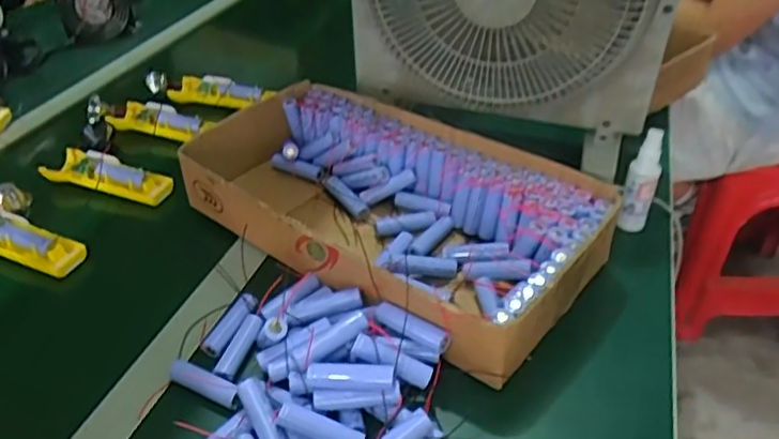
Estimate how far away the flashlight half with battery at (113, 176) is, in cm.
75.0
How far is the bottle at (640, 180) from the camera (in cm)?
65.1
